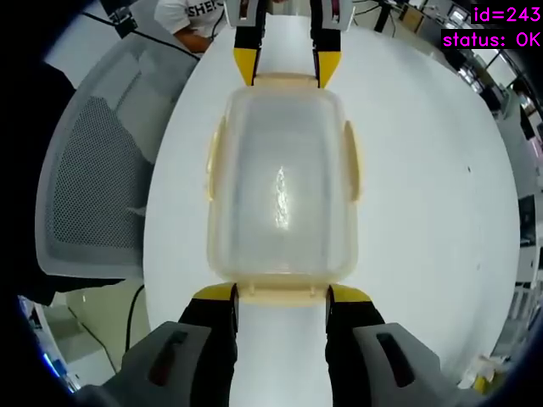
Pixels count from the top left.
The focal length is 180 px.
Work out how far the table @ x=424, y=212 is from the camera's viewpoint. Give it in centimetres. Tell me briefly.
About 19.8 centimetres from the camera.
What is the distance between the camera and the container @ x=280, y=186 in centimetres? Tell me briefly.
About 19.2 centimetres from the camera.
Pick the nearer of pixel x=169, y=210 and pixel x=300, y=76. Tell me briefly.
pixel x=300, y=76
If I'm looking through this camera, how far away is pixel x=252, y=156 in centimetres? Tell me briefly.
About 20.5 centimetres.
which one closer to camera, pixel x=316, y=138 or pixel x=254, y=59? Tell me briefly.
Pixel x=254, y=59.
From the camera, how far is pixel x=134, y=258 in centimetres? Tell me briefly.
Approximately 19.1 centimetres.
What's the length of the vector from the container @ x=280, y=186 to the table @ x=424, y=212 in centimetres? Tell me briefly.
~21.3 centimetres
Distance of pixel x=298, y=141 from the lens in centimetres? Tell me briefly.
Approximately 20.8 centimetres.
